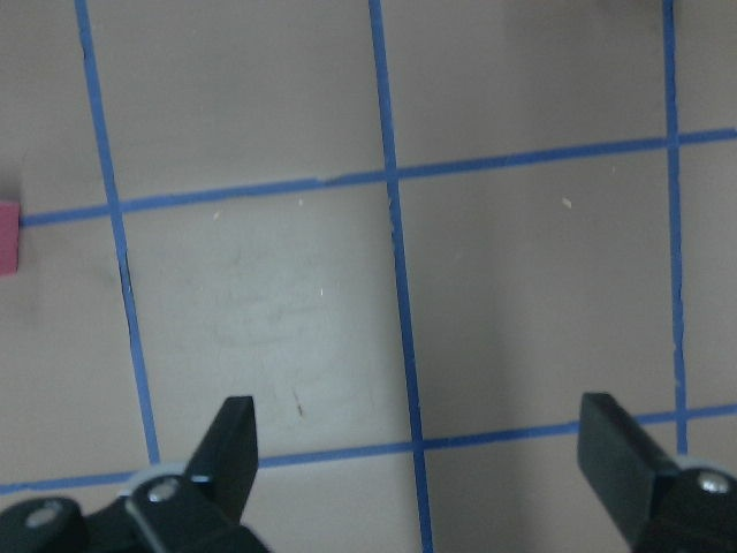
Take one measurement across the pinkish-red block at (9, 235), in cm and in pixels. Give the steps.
Real size ≈ 6.1 cm
Edge pixels: (9, 202), (9, 273)
Size in the image = 273 - 202 = 71 px
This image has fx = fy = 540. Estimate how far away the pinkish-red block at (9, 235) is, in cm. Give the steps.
Depth = focal length · real size / size in the image = 540 · 6.1 / 71 = 46.4 cm
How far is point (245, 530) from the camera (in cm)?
8.1
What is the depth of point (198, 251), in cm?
47.0
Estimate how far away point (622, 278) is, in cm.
47.5
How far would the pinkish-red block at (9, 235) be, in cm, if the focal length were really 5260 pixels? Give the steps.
Depth = focal length · real size / size in the image = 5260 · 6.1 / 71 = 451.9 cm
